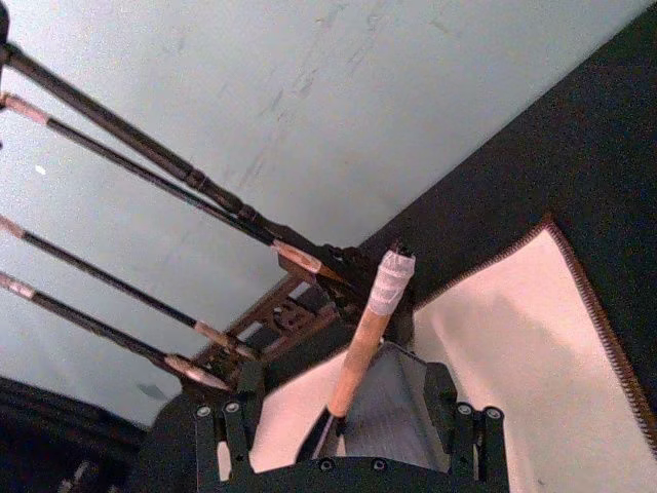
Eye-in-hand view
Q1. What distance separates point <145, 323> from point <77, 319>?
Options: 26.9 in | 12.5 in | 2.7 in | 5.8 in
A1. 12.5 in

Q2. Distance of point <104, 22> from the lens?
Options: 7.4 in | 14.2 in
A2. 14.2 in

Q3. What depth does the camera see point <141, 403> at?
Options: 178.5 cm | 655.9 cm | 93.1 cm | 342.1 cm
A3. 93.1 cm

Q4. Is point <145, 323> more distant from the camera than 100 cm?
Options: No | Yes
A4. No

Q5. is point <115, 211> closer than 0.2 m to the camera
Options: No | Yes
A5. No

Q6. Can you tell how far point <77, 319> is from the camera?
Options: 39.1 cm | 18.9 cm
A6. 39.1 cm

